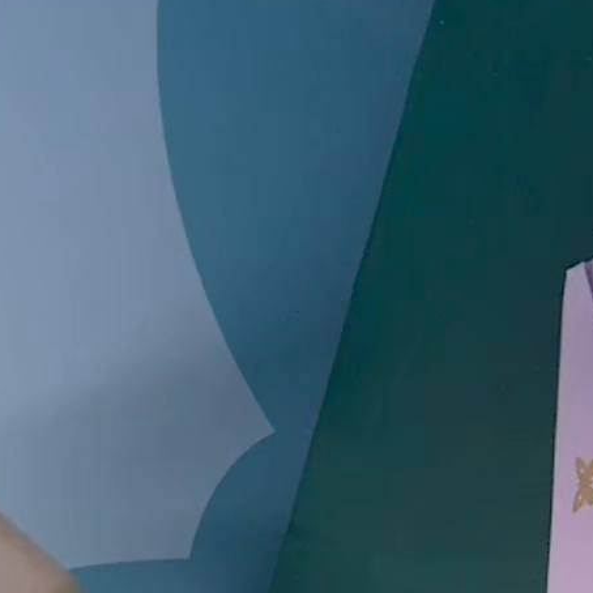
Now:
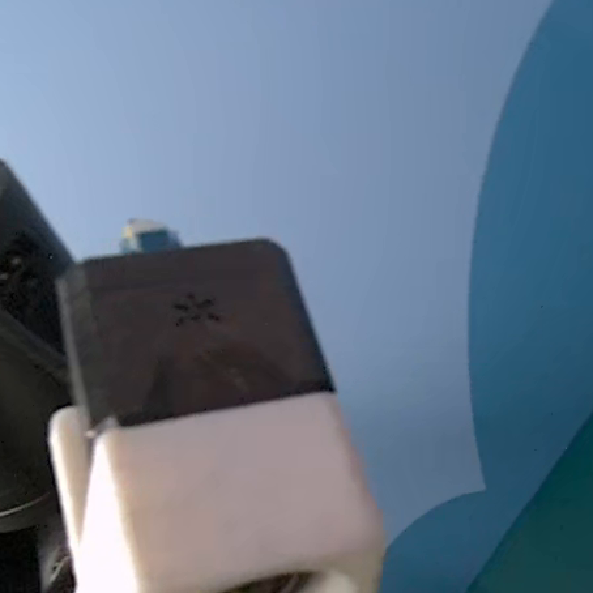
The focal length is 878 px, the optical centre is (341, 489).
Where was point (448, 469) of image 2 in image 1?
[232, 424]
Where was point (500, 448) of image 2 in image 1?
[274, 383]
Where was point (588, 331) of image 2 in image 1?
[314, 241]
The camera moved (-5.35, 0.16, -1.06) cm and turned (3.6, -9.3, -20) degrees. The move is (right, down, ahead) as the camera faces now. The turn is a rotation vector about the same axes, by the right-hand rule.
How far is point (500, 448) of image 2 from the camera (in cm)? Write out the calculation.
In image 1: (274, 383)
Lens distortion: small, but non-square pixels can throw off triangulation
Estimated depth ≈ 74.0 cm
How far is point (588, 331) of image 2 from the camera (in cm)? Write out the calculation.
In image 1: (314, 241)
Lens distortion: small, but non-square pixels can throw off triangulation
Estimated depth ≈ 71.7 cm
